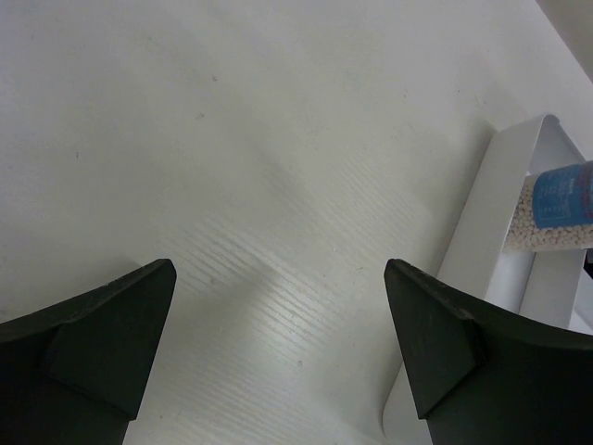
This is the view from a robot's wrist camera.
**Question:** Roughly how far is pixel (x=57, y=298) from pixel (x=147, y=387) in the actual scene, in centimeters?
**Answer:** Approx. 6 centimeters.

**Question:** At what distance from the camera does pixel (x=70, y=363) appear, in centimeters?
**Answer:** Approx. 8 centimeters.

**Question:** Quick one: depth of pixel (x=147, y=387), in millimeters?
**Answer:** Approx. 164 millimeters.

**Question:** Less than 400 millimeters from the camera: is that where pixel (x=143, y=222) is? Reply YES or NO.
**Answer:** YES.

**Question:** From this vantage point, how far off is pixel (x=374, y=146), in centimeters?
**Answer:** Approx. 25 centimeters.

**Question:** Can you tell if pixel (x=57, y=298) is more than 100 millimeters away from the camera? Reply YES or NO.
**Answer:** YES.

